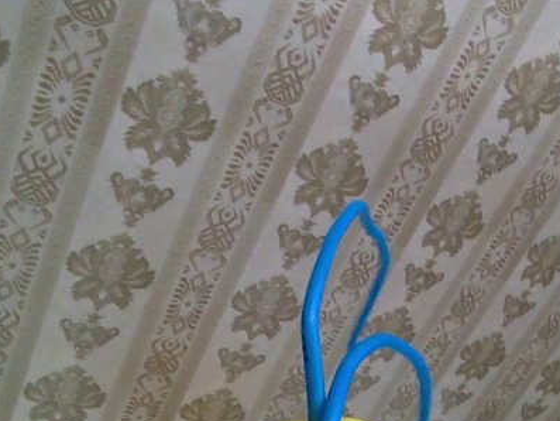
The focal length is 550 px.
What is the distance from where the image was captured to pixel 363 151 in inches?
18.15

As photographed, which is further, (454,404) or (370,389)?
(454,404)

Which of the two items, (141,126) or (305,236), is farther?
(305,236)

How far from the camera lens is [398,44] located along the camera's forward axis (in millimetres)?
429

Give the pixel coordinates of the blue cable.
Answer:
(330, 318)

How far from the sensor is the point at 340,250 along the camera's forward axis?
49.8 centimetres

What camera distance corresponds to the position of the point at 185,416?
535mm

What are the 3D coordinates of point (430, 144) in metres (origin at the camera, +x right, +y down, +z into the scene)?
(0.131, -0.057, 0.475)

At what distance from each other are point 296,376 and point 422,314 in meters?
0.145

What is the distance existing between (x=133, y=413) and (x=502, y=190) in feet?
1.349

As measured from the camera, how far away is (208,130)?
41.9cm

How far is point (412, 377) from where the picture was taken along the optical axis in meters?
0.599

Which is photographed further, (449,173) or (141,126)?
(449,173)

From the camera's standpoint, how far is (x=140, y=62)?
15.22 inches

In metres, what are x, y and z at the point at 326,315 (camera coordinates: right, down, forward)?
(0.045, 0.102, 0.527)

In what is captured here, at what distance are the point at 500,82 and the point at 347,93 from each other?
5.49 inches

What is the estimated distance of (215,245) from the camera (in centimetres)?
46.3

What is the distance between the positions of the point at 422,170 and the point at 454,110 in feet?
0.186
